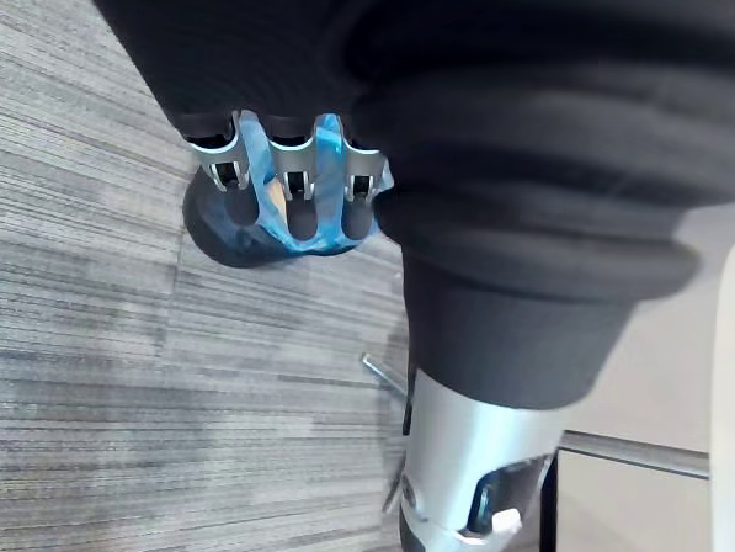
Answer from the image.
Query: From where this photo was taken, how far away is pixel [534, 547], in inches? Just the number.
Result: 38.6
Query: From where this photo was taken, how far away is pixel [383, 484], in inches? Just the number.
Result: 28.7
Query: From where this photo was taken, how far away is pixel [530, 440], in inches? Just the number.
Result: 2.5
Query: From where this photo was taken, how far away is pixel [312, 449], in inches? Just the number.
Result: 25.5
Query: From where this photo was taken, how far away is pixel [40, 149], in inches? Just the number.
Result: 18.6
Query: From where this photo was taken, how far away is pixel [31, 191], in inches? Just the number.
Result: 18.3
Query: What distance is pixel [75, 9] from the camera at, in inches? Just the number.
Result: 20.0
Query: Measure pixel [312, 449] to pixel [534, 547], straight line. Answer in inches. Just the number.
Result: 30.2
